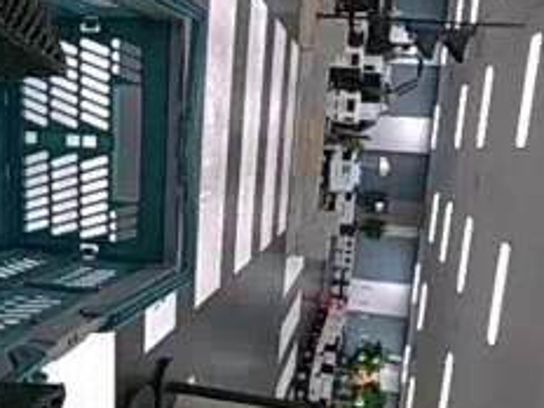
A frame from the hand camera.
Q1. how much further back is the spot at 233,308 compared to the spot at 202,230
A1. 3.3 feet

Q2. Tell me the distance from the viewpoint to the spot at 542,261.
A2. 16.0 feet

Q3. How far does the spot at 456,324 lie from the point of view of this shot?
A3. 27.6 feet

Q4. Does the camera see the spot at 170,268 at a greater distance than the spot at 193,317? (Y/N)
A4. N

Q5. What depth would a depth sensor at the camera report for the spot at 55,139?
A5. 1.3 feet

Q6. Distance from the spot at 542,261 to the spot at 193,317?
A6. 11.4 feet

